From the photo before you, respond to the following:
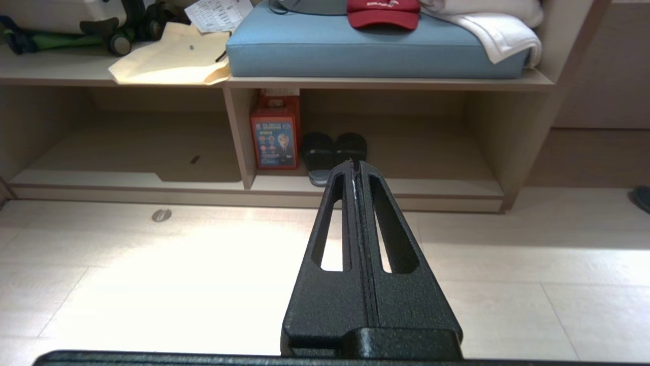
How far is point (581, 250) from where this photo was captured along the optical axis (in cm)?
93.3

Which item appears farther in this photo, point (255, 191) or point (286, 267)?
point (255, 191)

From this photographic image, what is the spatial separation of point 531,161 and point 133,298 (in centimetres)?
112.2

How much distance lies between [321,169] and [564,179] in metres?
0.87

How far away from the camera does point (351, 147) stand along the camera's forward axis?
1140mm

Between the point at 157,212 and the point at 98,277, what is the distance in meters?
0.25

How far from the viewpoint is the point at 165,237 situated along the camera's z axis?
98.3 centimetres

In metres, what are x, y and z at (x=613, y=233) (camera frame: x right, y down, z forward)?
(0.860, 0.144, 0.978)

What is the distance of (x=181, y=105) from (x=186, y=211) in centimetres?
55.4

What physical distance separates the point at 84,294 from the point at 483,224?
113.2cm

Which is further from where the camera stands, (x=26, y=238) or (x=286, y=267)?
(x=26, y=238)

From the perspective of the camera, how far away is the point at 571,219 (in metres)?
1.02

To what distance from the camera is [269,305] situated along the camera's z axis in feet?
2.68

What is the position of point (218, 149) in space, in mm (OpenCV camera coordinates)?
(-387, -130, 1186)

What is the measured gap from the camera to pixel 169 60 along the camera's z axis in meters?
0.88

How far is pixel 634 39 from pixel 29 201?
7.165ft

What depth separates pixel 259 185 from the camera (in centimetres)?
104.8

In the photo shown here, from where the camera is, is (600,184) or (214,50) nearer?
(214,50)

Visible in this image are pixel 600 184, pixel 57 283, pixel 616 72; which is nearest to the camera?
pixel 57 283

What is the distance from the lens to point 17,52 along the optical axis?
3.124 feet

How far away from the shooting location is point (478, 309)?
2.639ft

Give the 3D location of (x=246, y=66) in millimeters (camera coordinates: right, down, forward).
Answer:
(-195, -291, 801)

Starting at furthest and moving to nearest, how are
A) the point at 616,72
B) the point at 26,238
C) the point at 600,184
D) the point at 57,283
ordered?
the point at 616,72 > the point at 600,184 > the point at 26,238 > the point at 57,283
